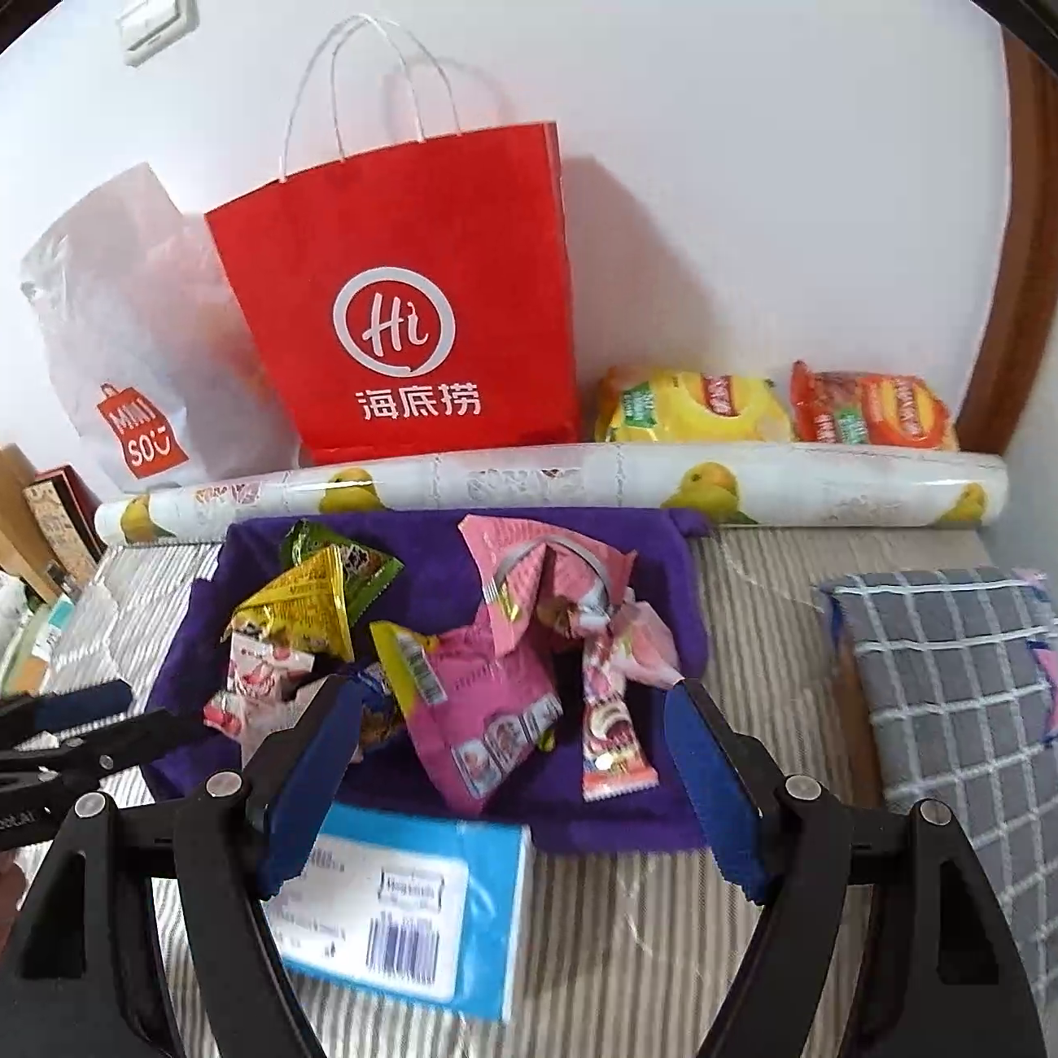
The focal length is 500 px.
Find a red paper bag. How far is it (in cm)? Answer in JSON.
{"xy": [402, 284], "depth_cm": 27.5}
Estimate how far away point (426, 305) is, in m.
0.29
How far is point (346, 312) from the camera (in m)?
0.29
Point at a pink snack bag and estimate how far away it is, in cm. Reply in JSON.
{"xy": [478, 710], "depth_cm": 22.1}
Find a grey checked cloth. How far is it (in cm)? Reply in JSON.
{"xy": [917, 655], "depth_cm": 22.2}
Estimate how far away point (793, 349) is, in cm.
39.4
